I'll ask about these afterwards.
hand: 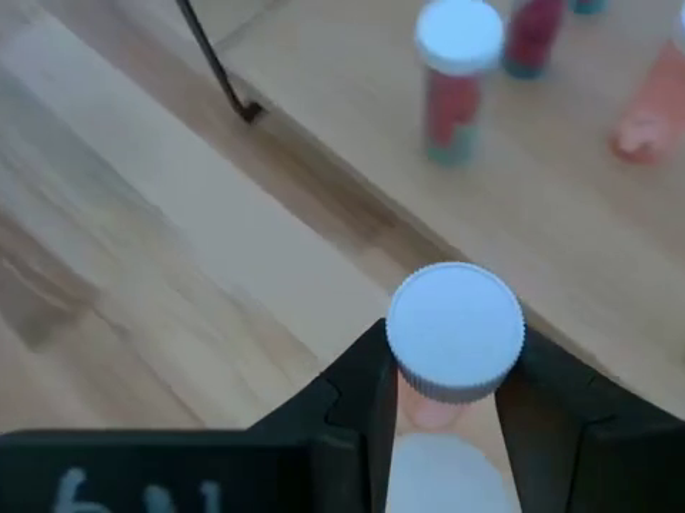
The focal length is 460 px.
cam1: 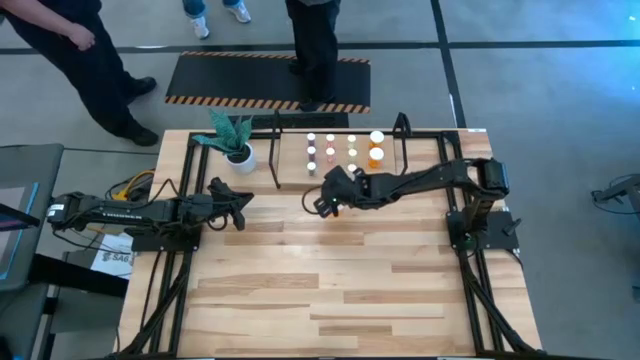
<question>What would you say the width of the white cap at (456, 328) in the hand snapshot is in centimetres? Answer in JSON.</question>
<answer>{"result_cm": 2.7}</answer>
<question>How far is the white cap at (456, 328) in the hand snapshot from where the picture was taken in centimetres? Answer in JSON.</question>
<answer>{"result_cm": 9.1}</answer>
